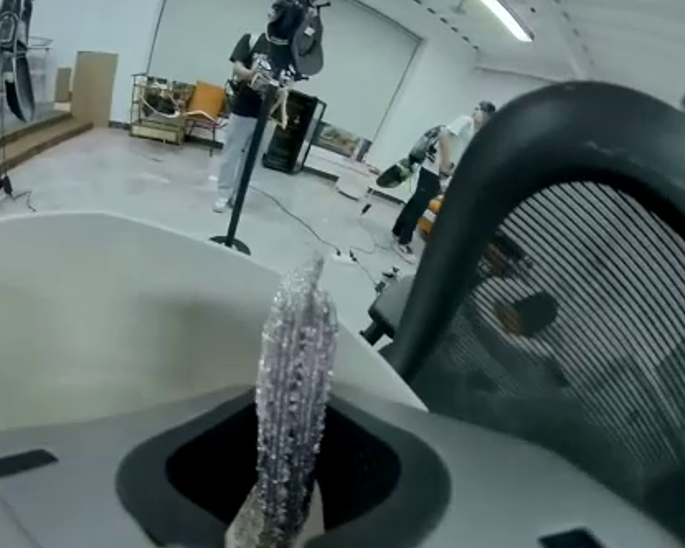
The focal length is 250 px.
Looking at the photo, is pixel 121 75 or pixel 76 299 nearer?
pixel 76 299

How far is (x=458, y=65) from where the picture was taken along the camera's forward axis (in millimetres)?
3011

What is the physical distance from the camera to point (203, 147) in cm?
265.2

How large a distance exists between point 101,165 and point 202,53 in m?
1.951

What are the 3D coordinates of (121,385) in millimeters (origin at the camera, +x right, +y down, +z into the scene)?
(-139, 75, 115)

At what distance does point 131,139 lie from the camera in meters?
2.072

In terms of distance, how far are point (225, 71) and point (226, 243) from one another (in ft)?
8.875

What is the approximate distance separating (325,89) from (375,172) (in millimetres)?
1361

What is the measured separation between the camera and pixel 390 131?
3.474 metres

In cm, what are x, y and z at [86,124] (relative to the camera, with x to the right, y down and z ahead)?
(-309.0, -189.0, 178.6)

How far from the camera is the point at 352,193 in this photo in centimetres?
338.5

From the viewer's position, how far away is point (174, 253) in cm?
12.3

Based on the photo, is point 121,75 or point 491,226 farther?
point 121,75

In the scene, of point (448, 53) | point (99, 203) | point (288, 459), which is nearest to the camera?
point (288, 459)

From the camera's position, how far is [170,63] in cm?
204.0

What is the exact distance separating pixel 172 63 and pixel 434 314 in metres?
3.884

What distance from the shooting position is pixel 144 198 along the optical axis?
1443mm

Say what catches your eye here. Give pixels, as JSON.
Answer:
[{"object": "silvery mesh scrubber", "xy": [292, 377]}]
